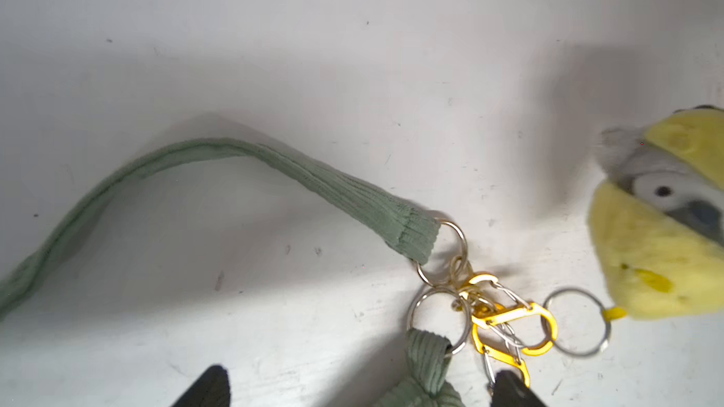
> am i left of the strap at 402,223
Yes.
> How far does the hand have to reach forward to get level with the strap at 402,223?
About 7.8 centimetres.
